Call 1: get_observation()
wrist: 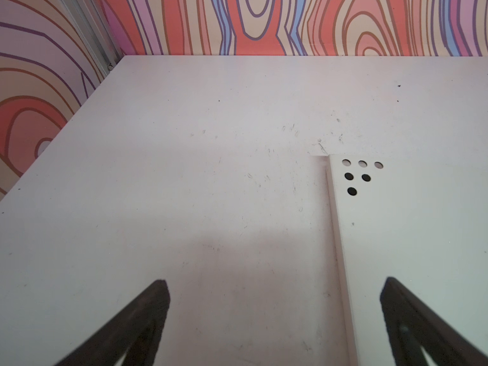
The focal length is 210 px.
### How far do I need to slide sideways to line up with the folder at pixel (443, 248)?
5.3 inches right.

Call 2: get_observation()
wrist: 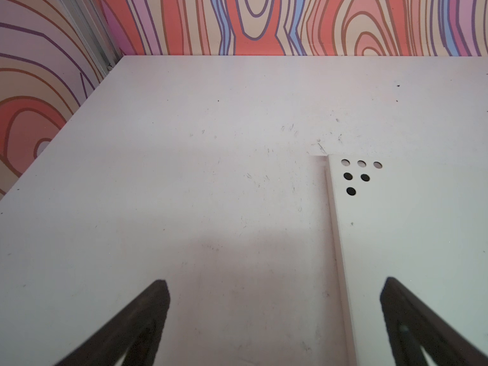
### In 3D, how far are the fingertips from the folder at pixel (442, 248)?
~6.0 inches.

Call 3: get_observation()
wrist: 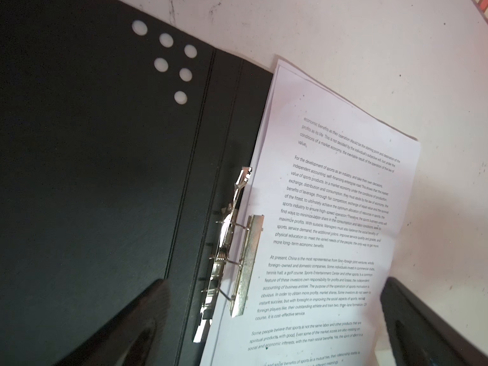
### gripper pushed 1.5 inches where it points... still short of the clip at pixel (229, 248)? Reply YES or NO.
YES.

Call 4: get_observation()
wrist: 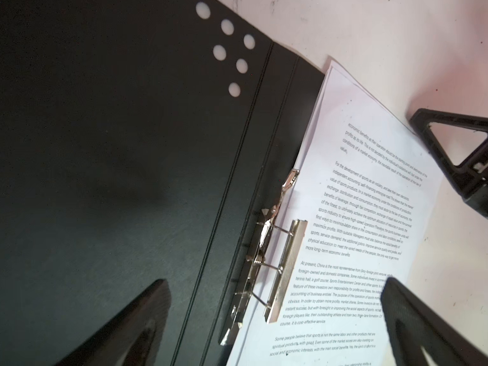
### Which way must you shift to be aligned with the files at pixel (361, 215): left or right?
Right.

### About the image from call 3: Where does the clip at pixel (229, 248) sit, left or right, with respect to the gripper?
Left.

